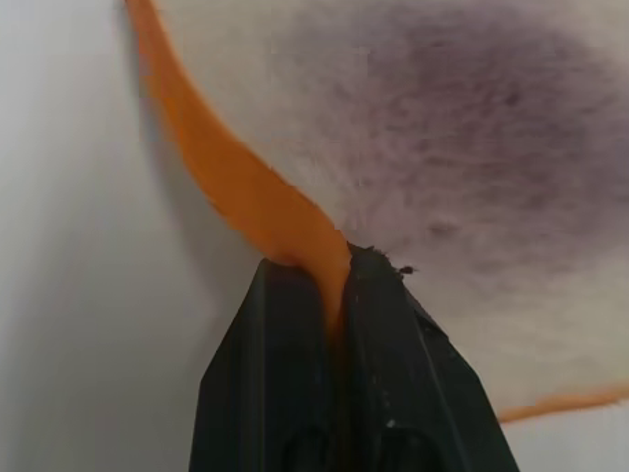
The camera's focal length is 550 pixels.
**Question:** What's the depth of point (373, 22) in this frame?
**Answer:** Looks like 112 millimeters.

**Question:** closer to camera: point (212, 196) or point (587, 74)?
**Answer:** I'd say point (212, 196).

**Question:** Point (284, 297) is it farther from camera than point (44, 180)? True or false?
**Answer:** False.

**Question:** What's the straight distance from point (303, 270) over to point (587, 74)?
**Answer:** Roughly 83 millimeters.

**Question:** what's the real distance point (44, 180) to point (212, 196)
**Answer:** Around 37 millimeters, point to point.

